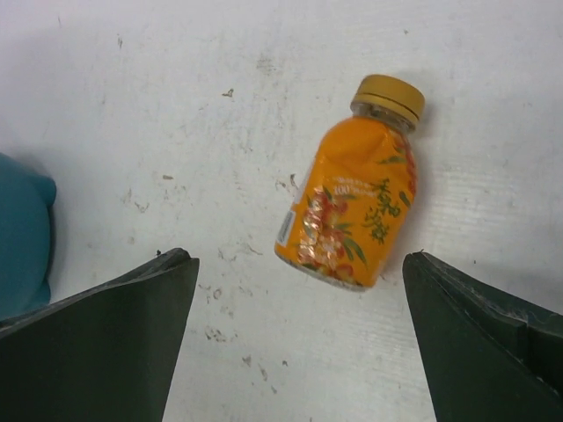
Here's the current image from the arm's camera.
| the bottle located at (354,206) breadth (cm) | 5.9 |
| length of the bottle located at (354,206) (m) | 0.115 |
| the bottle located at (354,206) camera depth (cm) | 19.5 |
